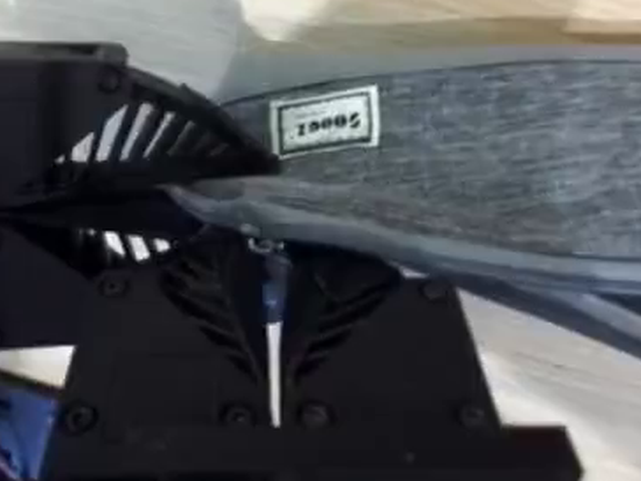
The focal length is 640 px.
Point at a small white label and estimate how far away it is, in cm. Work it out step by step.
Position in the image: (323, 122)
Opposite edges: (272, 127), (377, 115)
Span in pixels = √((377 - 272)² + (127 - 115)²) = 106 px
Real span ≈ 3.5 cm
Depth = focal length × real span / span in pixels = 640 × 3.5 / 106 = 21.1 cm
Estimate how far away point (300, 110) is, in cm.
21.4
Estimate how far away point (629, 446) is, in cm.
29.3
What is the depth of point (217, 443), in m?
0.101
